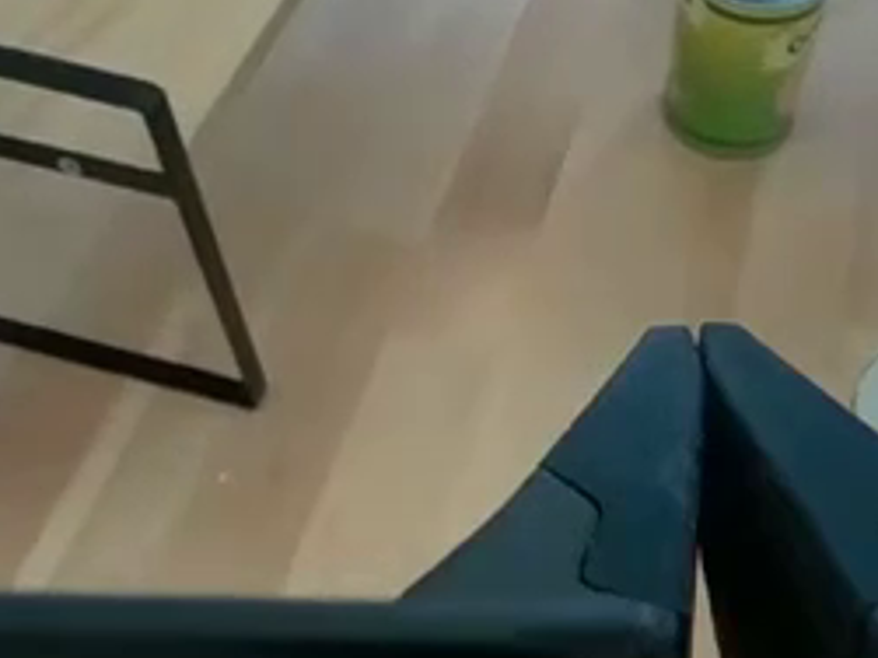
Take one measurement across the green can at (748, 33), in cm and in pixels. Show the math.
Physical span ≈ 6.1 cm
Endpoints: (678, 15), (810, 50)
Span in pixels = sqrt((810 - 678)^2 + (50 - 15)^2) = 137 px
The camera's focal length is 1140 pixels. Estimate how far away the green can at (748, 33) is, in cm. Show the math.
Depth = focal length * physical span / span in pixels = 1140 * 6.1 / 137 = 50.8 cm
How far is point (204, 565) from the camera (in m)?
0.415
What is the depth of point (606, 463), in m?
0.075
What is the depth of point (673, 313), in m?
0.495
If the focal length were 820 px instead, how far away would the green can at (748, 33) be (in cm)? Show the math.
Depth = focal length * physical span / span in pixels = 820 * 6.1 / 137 = 36.5 cm
